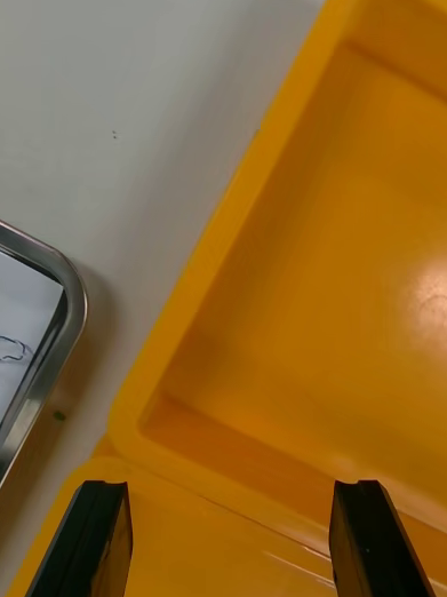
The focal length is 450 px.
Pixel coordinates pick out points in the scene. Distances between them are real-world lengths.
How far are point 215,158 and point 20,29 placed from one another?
5.93 inches

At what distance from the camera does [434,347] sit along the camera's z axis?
31.3 centimetres

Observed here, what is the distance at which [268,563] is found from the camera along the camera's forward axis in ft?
1.065

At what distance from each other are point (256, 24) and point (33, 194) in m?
0.185

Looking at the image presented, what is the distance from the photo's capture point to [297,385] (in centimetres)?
31.2

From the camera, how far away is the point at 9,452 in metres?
0.280

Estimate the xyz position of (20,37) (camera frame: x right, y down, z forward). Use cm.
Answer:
(-13.2, -16.9, 28.3)

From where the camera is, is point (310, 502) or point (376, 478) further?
point (376, 478)

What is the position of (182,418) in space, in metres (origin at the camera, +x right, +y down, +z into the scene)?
(-0.026, 0.077, 0.295)

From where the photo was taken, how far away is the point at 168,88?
0.290 m

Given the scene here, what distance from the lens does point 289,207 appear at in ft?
0.980

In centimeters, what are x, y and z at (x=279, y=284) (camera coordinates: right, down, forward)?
(3.8, -1.0, 30.4)

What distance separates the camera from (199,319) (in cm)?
30.5

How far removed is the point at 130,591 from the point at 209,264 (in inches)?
9.65

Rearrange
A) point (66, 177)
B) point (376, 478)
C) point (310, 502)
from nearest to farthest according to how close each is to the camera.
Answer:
point (310, 502)
point (66, 177)
point (376, 478)

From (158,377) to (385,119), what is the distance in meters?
0.224

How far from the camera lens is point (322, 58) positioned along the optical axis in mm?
226

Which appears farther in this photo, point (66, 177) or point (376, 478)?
point (376, 478)

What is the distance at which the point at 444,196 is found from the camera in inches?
11.89

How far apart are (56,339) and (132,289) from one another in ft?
0.188

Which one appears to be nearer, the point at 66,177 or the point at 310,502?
the point at 310,502

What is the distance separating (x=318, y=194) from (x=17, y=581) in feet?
0.940

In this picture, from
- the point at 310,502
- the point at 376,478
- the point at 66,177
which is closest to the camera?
the point at 310,502
